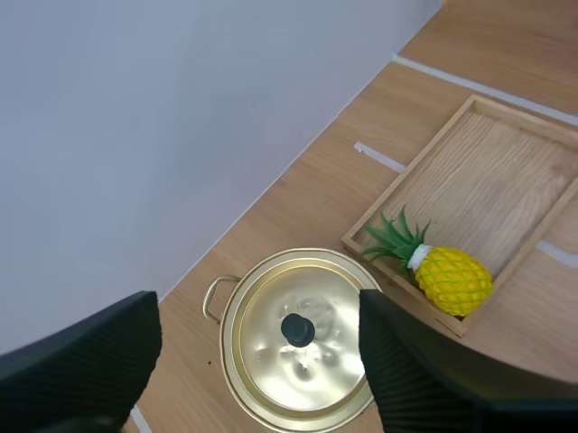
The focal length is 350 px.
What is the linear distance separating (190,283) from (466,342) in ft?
1.13

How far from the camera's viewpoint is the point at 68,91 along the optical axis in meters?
0.27

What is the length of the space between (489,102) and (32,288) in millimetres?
554

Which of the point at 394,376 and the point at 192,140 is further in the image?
the point at 192,140

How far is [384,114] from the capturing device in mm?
513

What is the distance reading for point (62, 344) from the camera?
73mm

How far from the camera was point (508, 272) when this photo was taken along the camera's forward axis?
349 mm

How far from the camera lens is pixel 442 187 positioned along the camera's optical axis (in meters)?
0.43

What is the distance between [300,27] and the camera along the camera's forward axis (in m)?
0.40

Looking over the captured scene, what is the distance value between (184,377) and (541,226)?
1.426ft

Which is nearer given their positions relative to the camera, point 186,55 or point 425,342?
point 425,342

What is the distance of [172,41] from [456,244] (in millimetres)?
353

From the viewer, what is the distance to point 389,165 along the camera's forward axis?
0.47m

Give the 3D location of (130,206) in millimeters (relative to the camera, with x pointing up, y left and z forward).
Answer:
(6, 171, 368)

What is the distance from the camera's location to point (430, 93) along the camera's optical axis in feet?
1.66

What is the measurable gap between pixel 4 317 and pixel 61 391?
1.170 ft

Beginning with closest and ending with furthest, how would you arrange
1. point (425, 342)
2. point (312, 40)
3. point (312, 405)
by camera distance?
point (425, 342)
point (312, 405)
point (312, 40)

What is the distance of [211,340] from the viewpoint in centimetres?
43.5

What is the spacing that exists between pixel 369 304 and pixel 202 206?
1.208 feet

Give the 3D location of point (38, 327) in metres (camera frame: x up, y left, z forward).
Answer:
(-0.123, 0.268, 0.367)

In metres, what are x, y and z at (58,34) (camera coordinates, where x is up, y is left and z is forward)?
(0.126, 0.167, 0.248)

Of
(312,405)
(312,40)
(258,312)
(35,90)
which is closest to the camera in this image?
(35,90)
